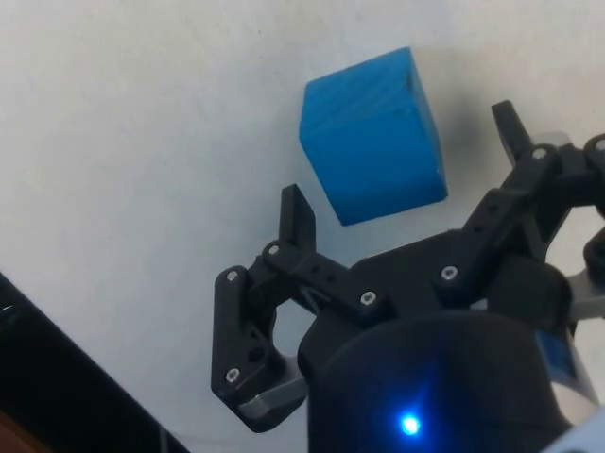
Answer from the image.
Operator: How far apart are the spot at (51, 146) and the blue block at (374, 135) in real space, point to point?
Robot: 0.180 m
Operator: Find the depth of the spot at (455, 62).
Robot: 0.251 m
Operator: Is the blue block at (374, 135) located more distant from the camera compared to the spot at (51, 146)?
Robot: No
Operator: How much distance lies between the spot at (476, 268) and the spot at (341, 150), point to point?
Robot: 0.101 m
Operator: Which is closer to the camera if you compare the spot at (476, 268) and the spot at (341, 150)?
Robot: The spot at (476, 268)
